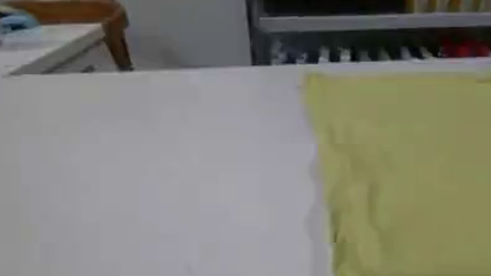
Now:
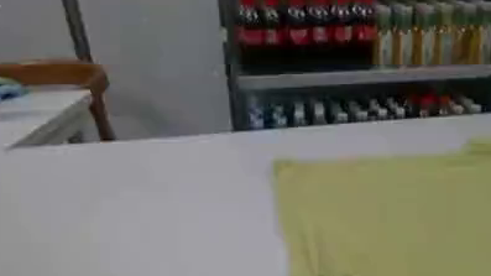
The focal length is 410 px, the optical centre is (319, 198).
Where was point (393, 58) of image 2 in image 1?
[429, 2]
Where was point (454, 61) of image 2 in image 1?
out of view
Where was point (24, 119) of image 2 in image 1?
[30, 49]
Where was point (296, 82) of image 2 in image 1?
[322, 25]
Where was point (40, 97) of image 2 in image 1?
[50, 28]
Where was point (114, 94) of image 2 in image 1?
[136, 37]
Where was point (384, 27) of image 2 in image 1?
out of view
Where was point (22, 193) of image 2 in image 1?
[11, 119]
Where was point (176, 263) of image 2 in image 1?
[156, 195]
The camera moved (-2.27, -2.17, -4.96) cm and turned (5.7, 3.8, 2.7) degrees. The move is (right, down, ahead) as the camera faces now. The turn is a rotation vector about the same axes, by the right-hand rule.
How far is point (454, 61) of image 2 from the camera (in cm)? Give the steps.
In image 1: out of view, so can't triangulate
Depth ≈ 142.9 cm
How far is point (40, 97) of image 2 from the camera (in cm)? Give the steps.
In image 1: (50, 28)
Lens distortion: small
Corrected for the turn = (50, 28) rotated by (-5.7, -3.8, -2.7) degrees = (13, 81)
Disparity in x = 13 - 40 = -27 px
Pixels from centre = 13 - 319 = -306 px
Depth = (focal length × move right - pixels from centre × move ahead) / disparity = (410 × (-2.27) - (-306) × (-4.96)) / (-27) = (-930.7 - 1517.76) / (-27) = -2448.46 / (-27) = 90.7 cm
